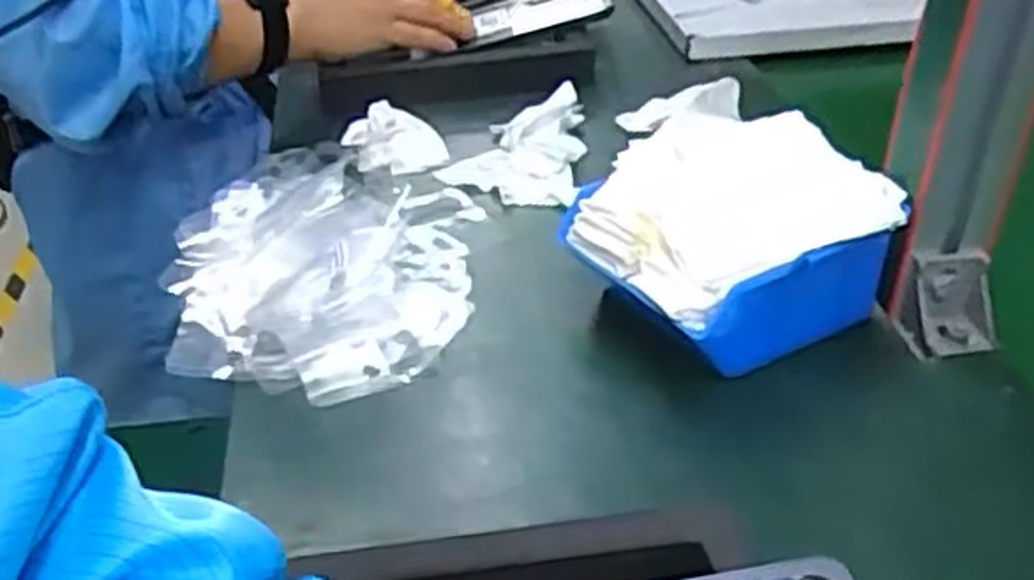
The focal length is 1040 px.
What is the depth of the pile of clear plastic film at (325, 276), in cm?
61.0
